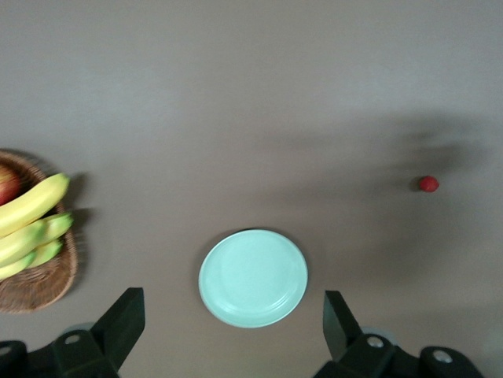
To push the banana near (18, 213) off the nearer of the photo's left and right edges, which side of it do I poke, right or left?
A) right
B) left
A
To move the banana closer to the middle of the picture, which way would it have to go, right or left?
A) left
B) right
B
